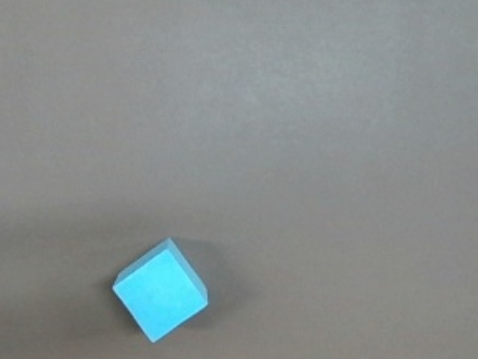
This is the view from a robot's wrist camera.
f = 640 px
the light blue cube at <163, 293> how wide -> 6.4 centimeters
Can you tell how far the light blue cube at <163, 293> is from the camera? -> 54.9 centimeters
